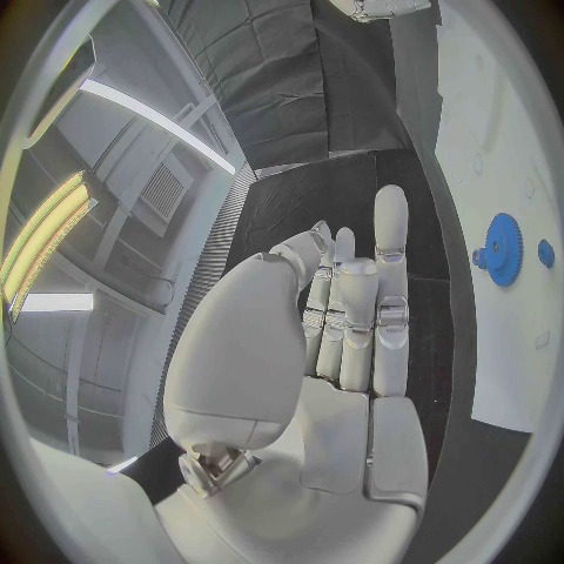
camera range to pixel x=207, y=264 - 4.5 feet
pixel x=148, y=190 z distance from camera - 3.9 feet
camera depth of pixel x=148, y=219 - 4.2 feet
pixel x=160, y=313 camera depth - 4.4 feet
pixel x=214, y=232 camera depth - 5.0 feet
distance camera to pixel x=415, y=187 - 2.4 feet
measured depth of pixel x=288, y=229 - 3.3 feet
